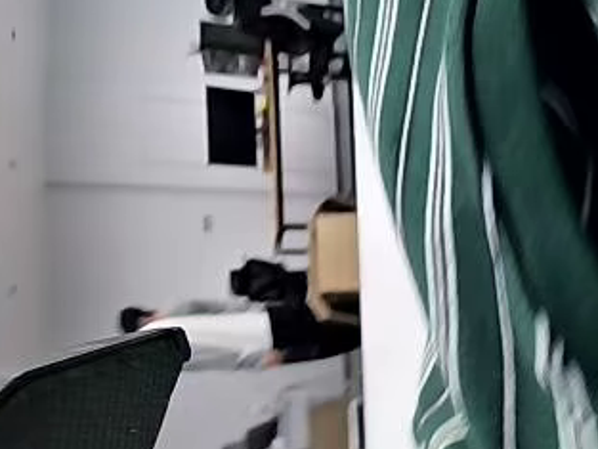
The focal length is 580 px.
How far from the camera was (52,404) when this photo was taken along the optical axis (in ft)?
0.240

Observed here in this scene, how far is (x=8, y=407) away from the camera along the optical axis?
68 mm

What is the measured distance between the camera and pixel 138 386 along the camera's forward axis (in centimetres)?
8.9

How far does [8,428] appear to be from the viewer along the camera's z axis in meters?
0.067

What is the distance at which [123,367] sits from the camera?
0.086m

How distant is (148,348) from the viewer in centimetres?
9.2
